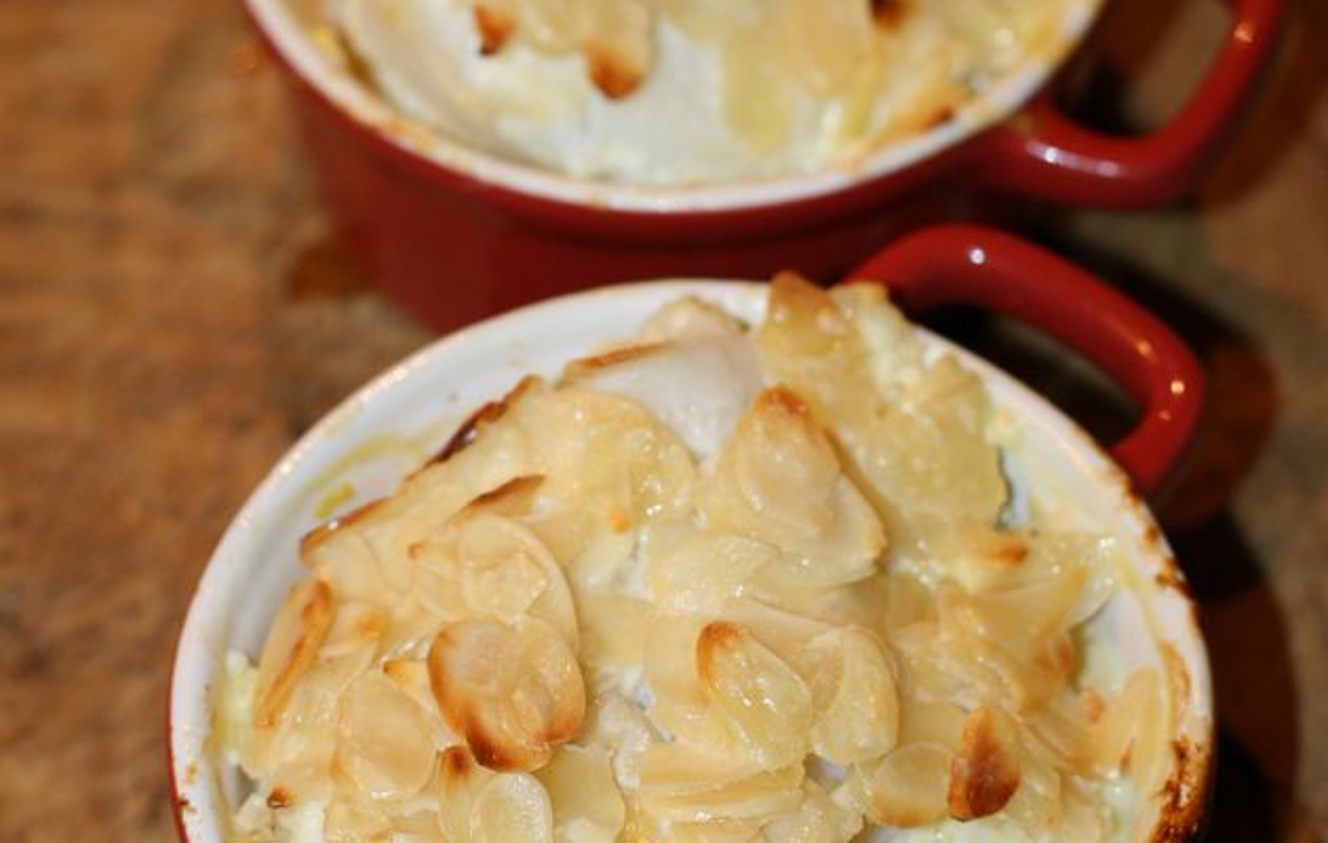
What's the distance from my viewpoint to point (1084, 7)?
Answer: Point (1084, 7) sits 0.355 metres from the camera.
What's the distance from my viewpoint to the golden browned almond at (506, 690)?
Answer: The golden browned almond at (506, 690) sits 0.272 metres from the camera.
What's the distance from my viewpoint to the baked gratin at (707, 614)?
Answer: The baked gratin at (707, 614) sits 0.283 metres from the camera.
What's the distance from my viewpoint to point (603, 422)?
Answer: Point (603, 422) sits 0.291 metres from the camera.
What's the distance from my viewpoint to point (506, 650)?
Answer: Point (506, 650) sits 0.276 metres from the camera.
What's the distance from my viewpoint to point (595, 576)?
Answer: Point (595, 576) sits 0.285 metres from the camera.
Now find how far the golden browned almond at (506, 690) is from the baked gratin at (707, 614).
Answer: The baked gratin at (707, 614) and the golden browned almond at (506, 690) sit about 0.023 metres from each other.
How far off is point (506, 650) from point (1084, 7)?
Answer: Between point (1084, 7) and point (506, 650), the distance is 0.127 metres.
